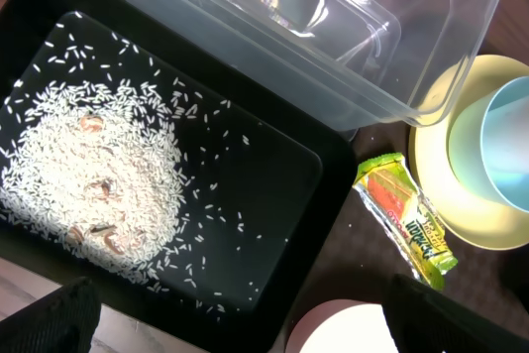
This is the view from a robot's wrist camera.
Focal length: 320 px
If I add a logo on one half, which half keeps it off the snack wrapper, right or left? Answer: Left
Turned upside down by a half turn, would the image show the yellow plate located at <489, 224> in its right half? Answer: No
